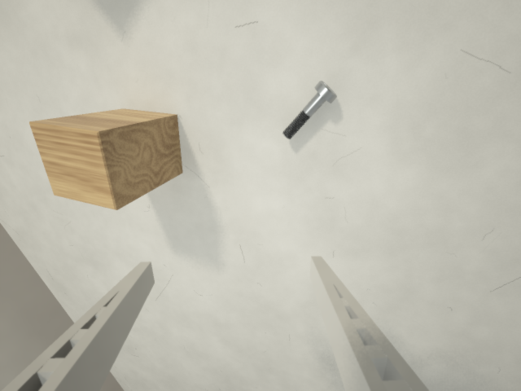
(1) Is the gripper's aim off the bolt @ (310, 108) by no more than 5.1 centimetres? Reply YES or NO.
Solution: NO
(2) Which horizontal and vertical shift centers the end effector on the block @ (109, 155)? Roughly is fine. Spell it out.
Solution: left eight centimetres, up three centimetres
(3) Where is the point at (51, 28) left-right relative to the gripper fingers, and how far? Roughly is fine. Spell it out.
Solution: left sixteen centimetres
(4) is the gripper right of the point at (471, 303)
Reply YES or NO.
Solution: NO
